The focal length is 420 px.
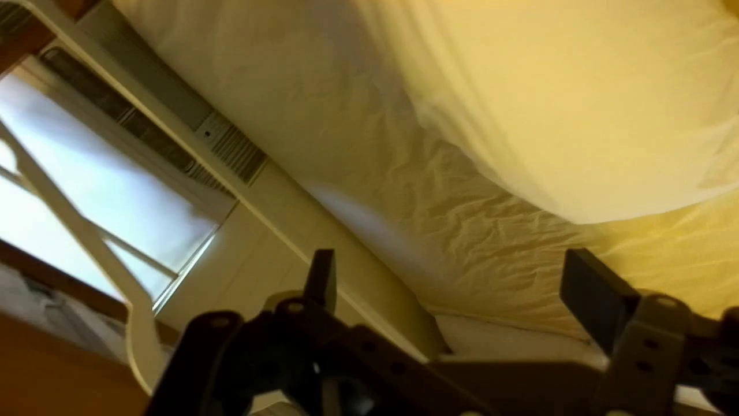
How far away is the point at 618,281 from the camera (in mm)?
129

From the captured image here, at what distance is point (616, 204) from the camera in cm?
56.4

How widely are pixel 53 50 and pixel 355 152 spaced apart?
77.0 cm

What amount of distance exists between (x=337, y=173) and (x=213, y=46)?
0.47m

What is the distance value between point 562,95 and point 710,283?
2.426ft

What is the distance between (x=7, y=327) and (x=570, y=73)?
1.621 feet

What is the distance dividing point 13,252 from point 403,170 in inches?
36.68

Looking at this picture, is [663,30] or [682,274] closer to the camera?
[663,30]

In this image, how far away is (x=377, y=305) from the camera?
1.76 metres

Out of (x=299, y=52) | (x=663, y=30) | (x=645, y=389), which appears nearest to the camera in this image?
(x=645, y=389)

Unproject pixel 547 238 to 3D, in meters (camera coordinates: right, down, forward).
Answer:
(0.438, 0.070, 1.062)

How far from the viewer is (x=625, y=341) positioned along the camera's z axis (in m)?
0.09

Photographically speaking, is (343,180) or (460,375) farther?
(343,180)

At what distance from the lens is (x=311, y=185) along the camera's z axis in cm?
141.0

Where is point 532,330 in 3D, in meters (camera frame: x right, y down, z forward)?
(0.613, 0.461, 1.621)

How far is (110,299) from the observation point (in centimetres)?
108.9

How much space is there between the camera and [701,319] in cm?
11.6

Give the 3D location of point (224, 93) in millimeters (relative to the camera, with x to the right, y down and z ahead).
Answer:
(-394, -311, 1131)

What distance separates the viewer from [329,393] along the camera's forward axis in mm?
97

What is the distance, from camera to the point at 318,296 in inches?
4.91

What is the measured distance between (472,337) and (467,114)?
1446 millimetres

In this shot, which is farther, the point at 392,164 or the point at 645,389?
the point at 392,164

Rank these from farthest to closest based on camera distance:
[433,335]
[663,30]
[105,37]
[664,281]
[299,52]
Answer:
1. [433,335]
2. [105,37]
3. [664,281]
4. [299,52]
5. [663,30]
